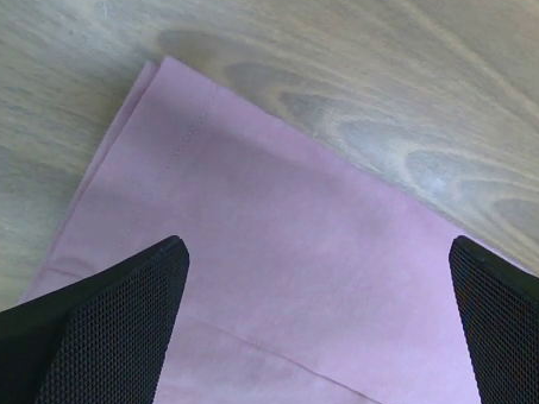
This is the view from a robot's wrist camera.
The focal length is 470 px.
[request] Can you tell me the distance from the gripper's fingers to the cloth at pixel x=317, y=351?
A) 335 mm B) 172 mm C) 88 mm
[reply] C
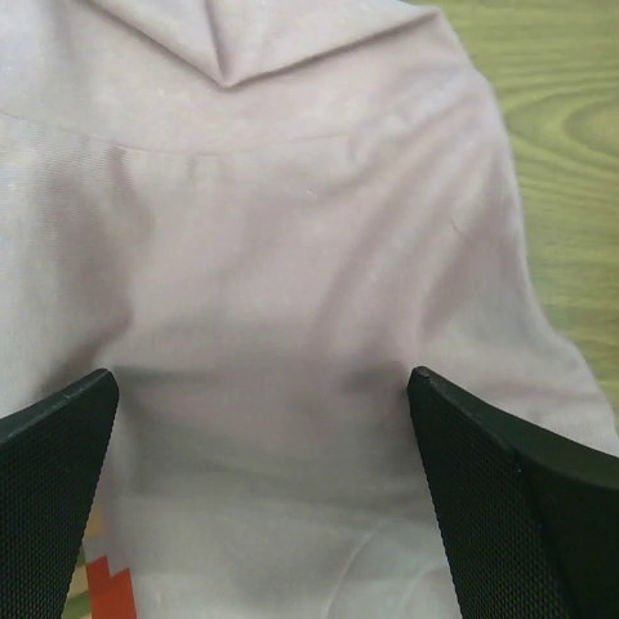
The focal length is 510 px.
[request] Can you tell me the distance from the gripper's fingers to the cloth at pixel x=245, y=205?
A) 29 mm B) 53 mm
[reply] B
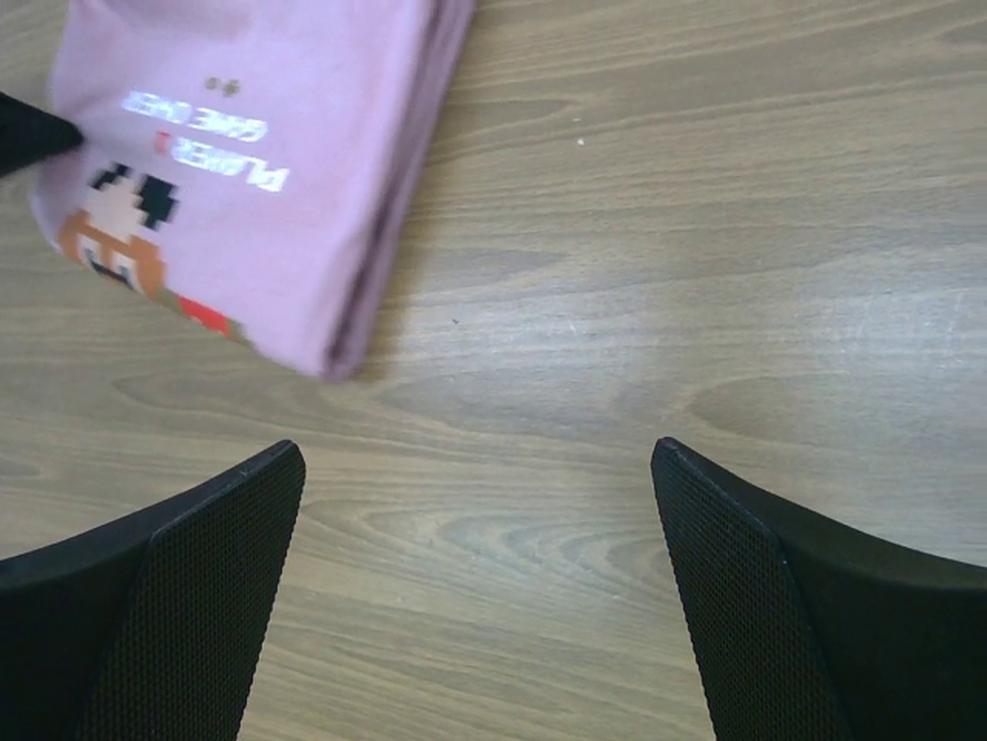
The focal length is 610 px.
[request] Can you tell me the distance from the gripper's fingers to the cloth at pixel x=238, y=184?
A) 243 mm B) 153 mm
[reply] A
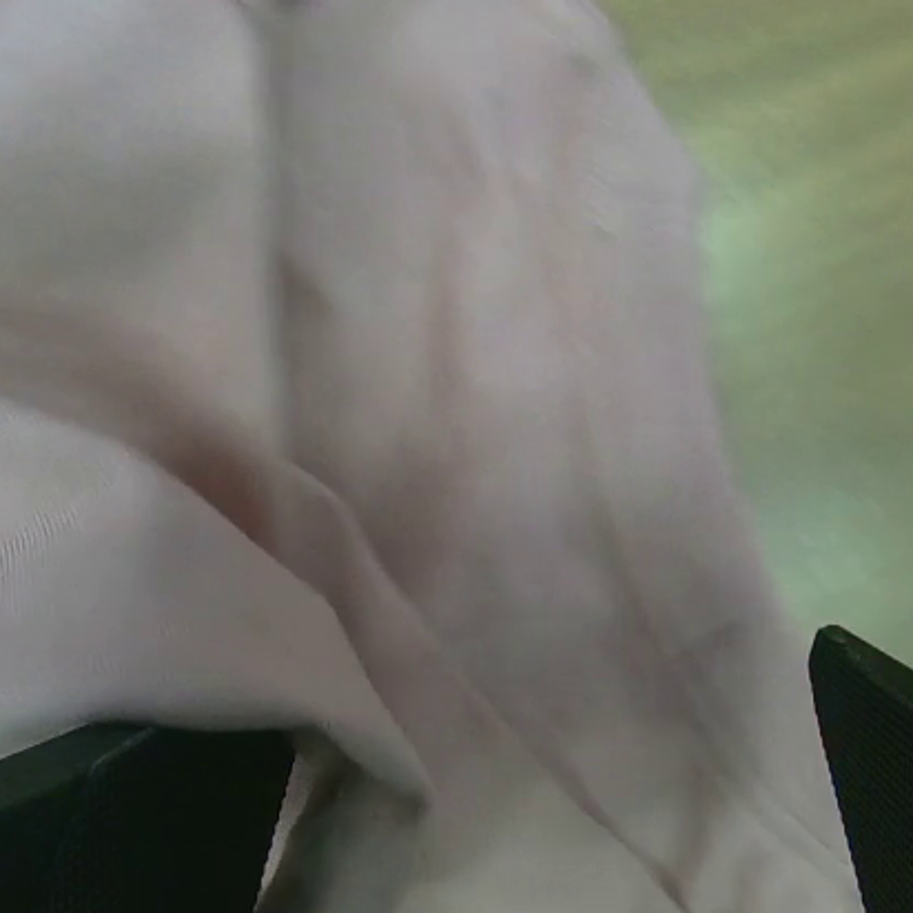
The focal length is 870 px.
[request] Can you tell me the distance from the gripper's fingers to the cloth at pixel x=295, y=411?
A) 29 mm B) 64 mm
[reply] B
